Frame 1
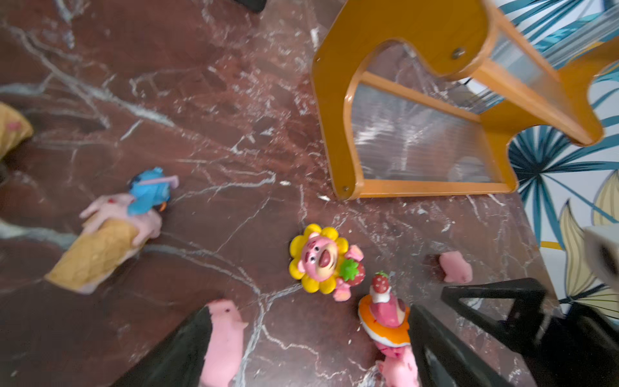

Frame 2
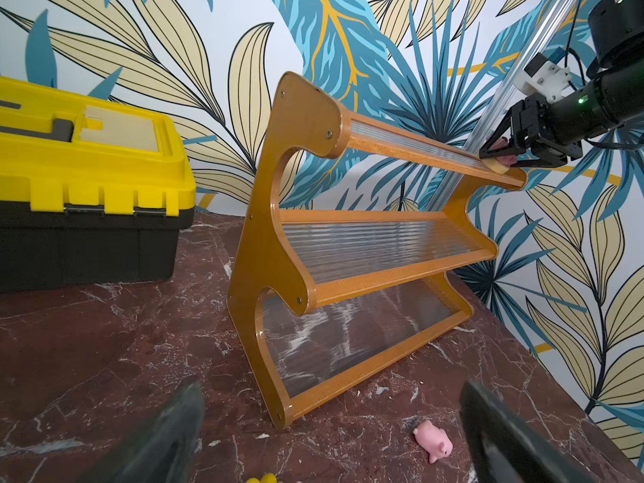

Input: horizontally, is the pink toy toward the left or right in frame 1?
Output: right
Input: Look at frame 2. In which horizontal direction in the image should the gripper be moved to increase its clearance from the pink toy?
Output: left
